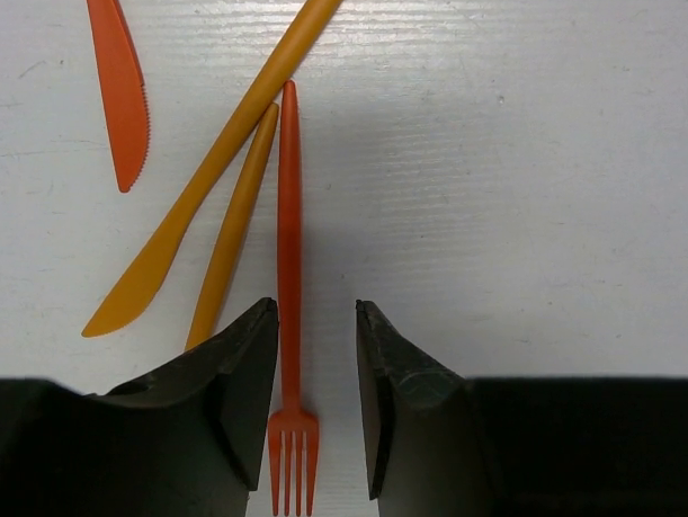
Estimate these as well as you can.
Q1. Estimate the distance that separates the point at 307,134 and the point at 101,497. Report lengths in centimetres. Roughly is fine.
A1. 13 cm

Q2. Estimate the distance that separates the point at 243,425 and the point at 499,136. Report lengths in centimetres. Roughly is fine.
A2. 12 cm

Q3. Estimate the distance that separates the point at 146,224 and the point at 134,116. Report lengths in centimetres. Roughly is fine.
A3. 4 cm

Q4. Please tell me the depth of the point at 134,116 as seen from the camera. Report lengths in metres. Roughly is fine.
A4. 0.14 m

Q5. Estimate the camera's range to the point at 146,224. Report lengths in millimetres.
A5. 159 mm

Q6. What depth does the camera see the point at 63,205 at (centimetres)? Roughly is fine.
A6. 16 cm

